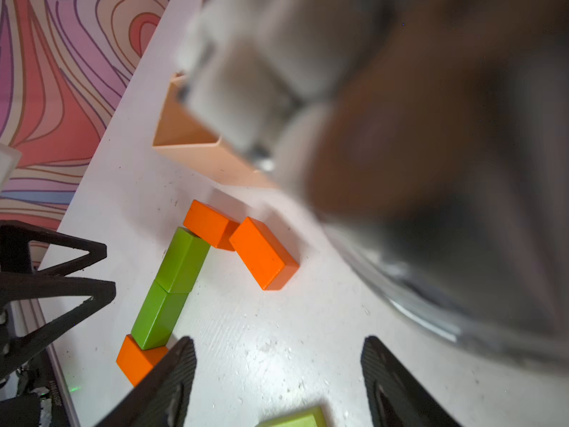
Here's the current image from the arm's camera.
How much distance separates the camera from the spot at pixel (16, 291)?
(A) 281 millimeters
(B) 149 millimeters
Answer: B
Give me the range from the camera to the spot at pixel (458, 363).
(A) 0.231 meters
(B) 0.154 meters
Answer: B
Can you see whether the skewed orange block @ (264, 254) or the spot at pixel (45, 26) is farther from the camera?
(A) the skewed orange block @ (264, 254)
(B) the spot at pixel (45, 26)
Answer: B
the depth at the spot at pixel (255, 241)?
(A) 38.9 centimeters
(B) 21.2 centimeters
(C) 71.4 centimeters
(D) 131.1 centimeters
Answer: B
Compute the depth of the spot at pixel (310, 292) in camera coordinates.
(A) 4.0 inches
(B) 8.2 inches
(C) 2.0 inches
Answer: B
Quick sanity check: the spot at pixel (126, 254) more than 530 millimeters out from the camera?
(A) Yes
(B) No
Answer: B
